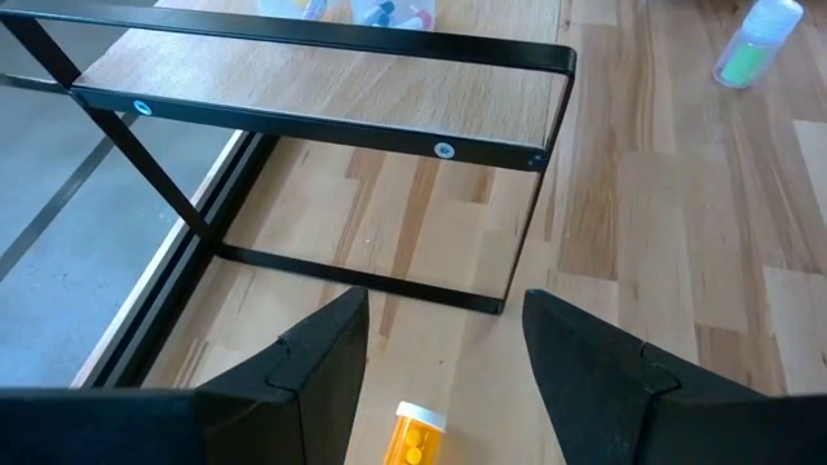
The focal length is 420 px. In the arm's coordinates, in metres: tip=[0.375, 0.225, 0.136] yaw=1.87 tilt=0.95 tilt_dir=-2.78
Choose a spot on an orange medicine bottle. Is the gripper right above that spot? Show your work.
Orange medicine bottle: pixel (420, 424)
Where the gripper would land: (460, 419)
Error right in the image ~ -0.020 m
Error up in the image ~ -0.005 m
Image right, in the arm's axes = (cos(yaw), sin(yaw)) = (cos(1.87), sin(1.87)) = (-0.295, 0.956)
Image up, in the arm's axes = (-sin(yaw), cos(yaw)) = (-0.956, -0.295)
Move = error right * image right + error up * image up = -0.020 * (-0.295, 0.956) + (-0.005) * (-0.956, -0.295) = (0.011, -0.018) m
Goal = tip + move = (0.375, 0.225) + (0.011, -0.018) = (0.386, 0.207) m
Distance to move = sqrt(0.011**2 + (-0.018)**2) = 0.021 m
Lined up (within 0.02 m)? 0.021 >= 0.02, so no
